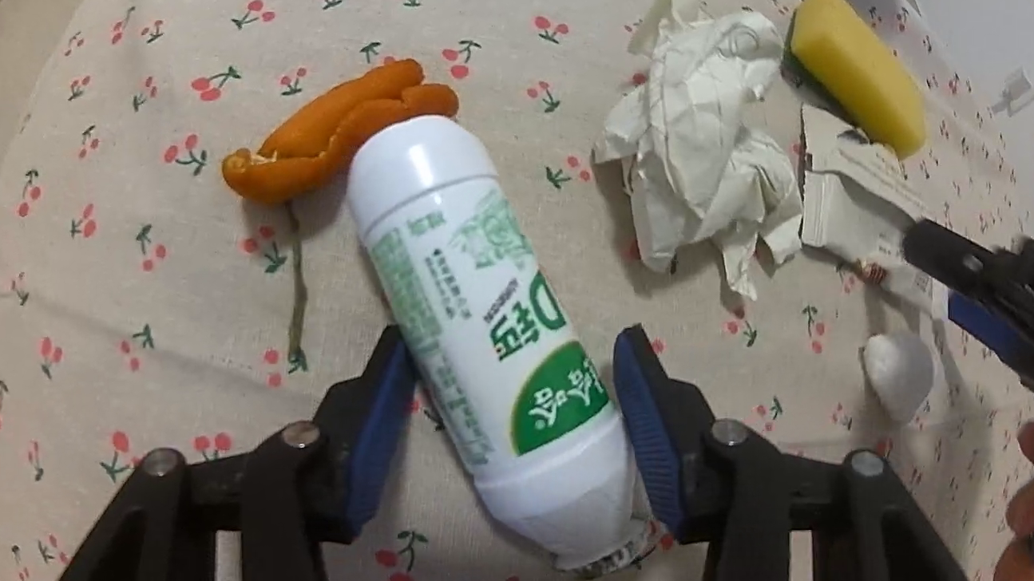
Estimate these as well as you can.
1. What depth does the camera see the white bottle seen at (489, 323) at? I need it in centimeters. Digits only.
10.2
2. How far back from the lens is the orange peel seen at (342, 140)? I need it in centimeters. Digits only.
12.6
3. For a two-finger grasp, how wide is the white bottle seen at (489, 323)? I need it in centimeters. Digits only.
3.7
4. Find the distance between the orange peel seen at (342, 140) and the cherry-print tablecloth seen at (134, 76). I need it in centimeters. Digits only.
9.9
